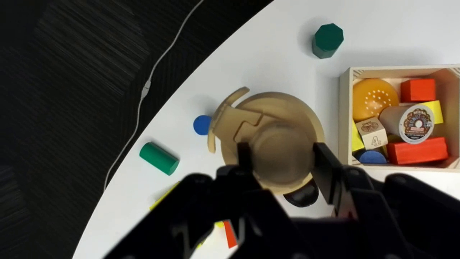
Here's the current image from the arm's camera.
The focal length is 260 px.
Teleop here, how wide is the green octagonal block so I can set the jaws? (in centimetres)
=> 3.7 centimeters
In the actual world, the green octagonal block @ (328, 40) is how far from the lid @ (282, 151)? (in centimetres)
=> 26.5 centimeters
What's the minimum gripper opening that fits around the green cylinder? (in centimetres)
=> 3.2 centimeters
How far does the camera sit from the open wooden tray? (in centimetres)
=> 34.7 centimeters
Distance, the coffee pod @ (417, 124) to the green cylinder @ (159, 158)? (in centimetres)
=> 35.7 centimeters
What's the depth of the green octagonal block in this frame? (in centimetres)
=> 36.3 centimeters
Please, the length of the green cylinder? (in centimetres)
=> 6.4 centimeters
